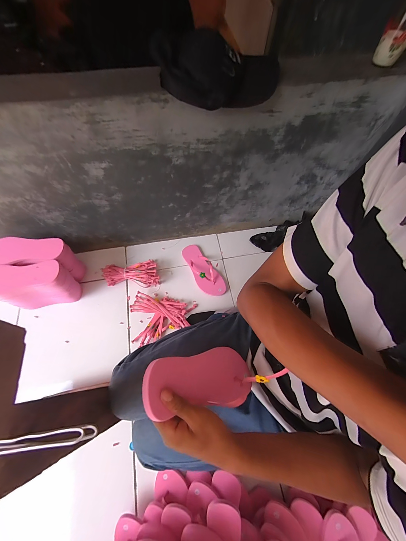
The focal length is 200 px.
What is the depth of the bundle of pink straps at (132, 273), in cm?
79.4
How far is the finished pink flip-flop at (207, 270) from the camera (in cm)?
81.0
